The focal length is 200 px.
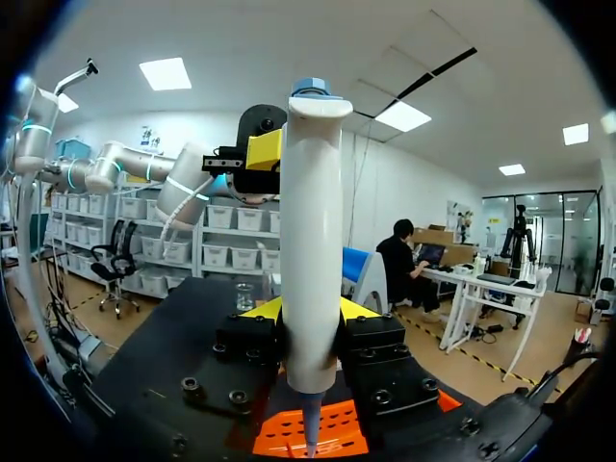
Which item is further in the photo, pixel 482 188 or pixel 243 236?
pixel 482 188

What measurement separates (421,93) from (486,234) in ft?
15.754

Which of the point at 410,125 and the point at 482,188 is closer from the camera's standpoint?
the point at 410,125

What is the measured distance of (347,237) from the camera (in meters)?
2.969

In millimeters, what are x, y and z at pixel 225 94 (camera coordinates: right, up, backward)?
(-1117, 1679, -2066)

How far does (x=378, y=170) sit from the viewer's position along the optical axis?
318.2 cm

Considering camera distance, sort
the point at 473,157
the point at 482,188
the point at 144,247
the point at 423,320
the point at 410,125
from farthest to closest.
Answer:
the point at 482,188
the point at 473,157
the point at 410,125
the point at 423,320
the point at 144,247

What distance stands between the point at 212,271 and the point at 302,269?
250.4cm

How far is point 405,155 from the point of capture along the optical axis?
338.4 cm

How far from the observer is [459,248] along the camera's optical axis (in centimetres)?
272.0

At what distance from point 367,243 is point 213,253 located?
220.9 centimetres

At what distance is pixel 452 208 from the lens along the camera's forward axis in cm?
379.9

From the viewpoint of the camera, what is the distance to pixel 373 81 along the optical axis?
1699 mm

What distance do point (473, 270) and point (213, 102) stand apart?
11.902 feet

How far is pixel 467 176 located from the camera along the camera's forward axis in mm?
3944

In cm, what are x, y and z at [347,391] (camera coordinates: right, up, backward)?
(6.9, -32.0, -28.8)

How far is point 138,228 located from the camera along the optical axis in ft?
6.627

